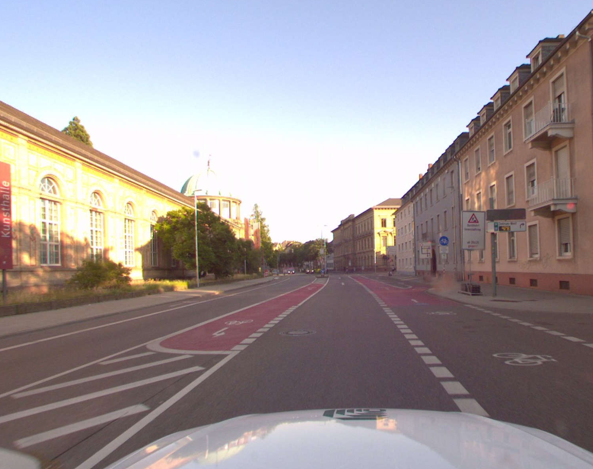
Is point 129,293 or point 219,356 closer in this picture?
point 219,356

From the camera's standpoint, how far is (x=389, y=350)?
6.64m

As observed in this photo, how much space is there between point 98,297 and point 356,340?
57.0 feet

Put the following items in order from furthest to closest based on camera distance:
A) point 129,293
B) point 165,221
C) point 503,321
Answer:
point 165,221 → point 129,293 → point 503,321

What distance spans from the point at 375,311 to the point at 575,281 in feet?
34.7

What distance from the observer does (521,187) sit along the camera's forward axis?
2144cm

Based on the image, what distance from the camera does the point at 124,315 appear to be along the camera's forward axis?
15831 millimetres

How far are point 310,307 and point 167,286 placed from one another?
17.9 m

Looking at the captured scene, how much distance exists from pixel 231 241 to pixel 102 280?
1729 centimetres

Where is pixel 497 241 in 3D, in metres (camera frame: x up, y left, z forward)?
(-0.47, -14.21, 25.41)

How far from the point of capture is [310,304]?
1581cm

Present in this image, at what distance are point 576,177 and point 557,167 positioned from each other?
178 cm

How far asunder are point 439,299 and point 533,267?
7792mm

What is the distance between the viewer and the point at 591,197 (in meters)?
14.9

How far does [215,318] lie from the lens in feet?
41.9

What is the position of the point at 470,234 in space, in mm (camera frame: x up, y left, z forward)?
(10, -9006, 18814)

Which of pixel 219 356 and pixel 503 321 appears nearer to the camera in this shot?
pixel 219 356

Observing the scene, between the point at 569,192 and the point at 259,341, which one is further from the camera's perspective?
the point at 569,192

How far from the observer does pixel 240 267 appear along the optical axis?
67508 millimetres

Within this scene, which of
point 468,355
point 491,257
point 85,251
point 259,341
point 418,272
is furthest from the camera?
point 418,272

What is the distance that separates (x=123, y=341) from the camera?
30.5 ft

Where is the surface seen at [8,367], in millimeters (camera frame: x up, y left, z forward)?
(-2323, 4947, 7380)

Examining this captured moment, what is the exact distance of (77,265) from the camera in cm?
2421
